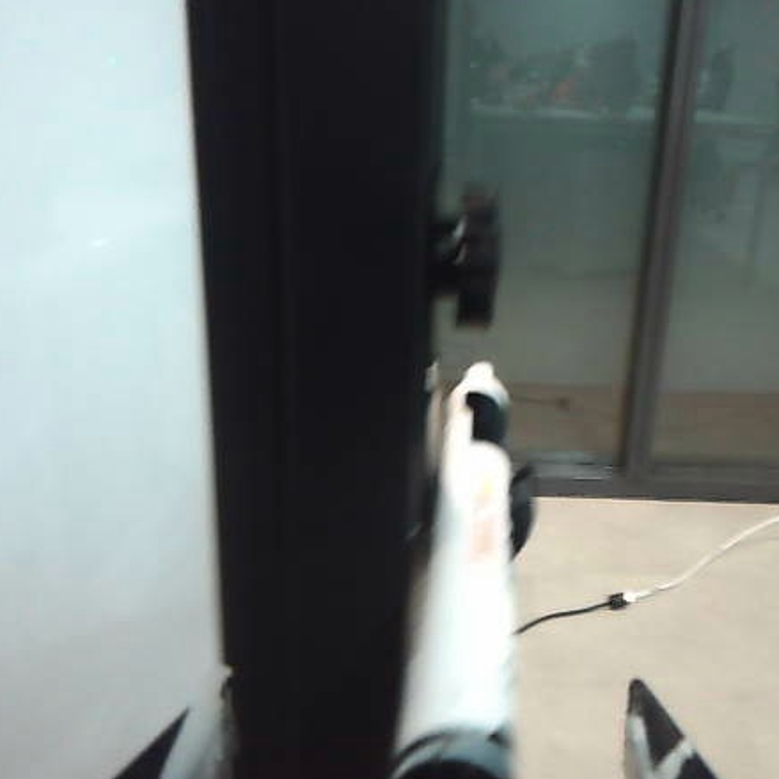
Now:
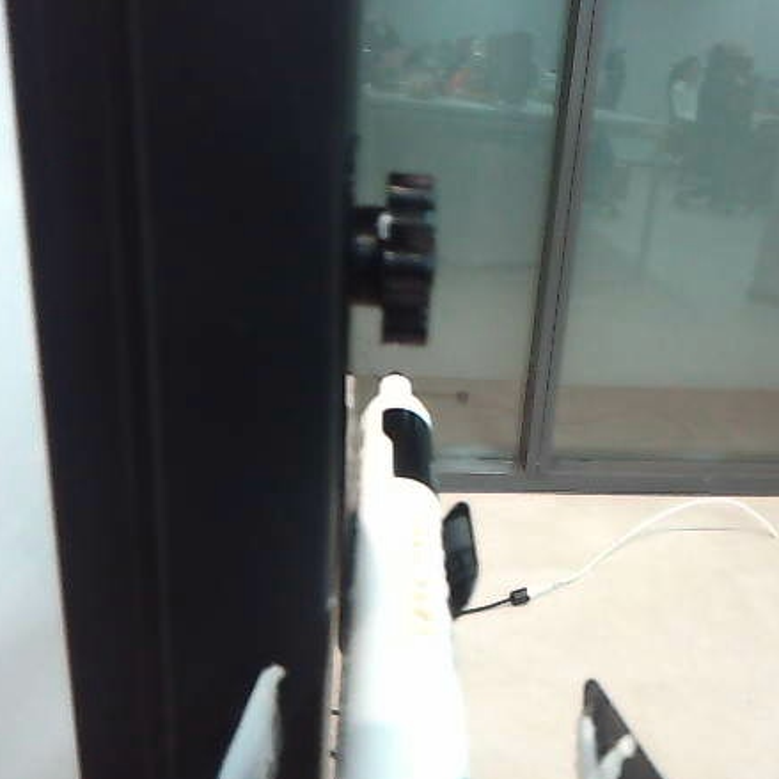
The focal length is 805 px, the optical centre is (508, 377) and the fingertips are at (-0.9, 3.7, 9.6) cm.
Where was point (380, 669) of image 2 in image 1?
[448, 588]
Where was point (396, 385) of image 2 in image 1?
[479, 372]
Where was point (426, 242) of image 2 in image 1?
[491, 247]
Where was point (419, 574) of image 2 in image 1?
[485, 518]
